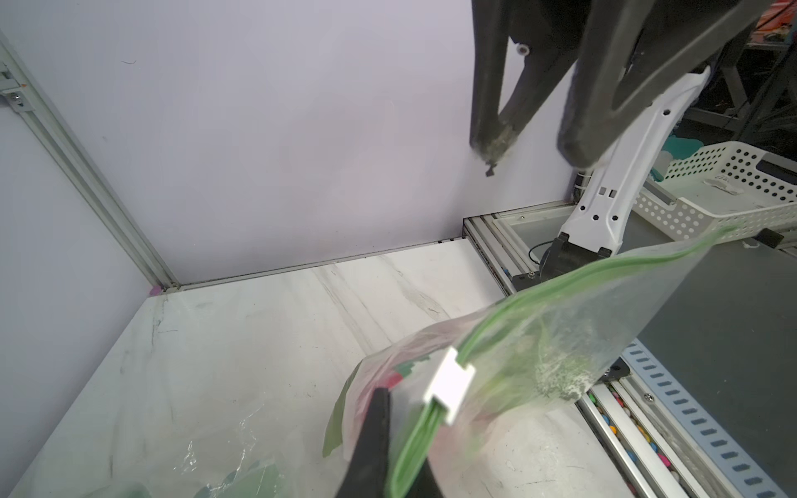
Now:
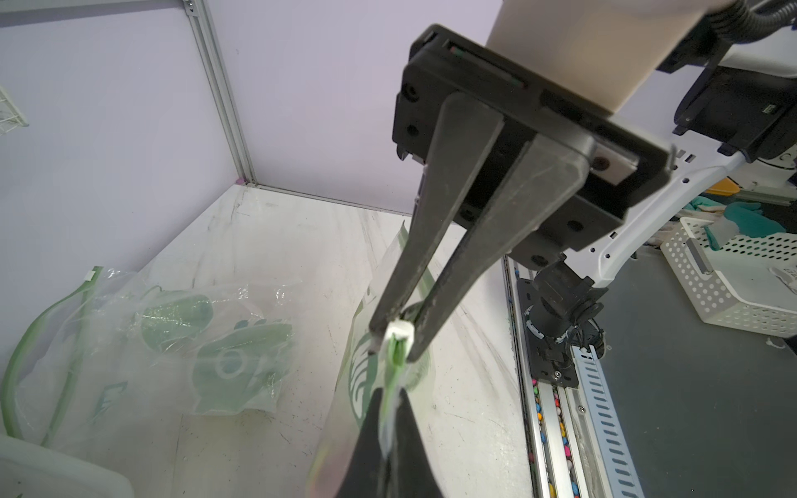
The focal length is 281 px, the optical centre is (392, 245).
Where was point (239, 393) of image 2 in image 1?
out of view
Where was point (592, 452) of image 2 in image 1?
[688, 446]
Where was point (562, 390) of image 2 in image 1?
[617, 384]
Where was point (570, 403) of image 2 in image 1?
[633, 395]
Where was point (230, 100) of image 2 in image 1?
[112, 199]
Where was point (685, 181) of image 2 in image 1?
[666, 112]
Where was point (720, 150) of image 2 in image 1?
[695, 69]
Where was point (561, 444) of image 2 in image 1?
[652, 453]
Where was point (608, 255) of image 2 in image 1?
[615, 217]
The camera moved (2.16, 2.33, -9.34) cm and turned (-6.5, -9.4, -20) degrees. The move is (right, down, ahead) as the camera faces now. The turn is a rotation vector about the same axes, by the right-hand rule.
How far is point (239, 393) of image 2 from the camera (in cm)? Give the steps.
In image 1: out of view, so can't triangulate
Estimated depth ~ 40.4 cm
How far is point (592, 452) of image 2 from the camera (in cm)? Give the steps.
In image 1: (688, 446)
Lens distortion: small, but non-square pixels can throw off triangulation
Estimated depth ~ 38.9 cm
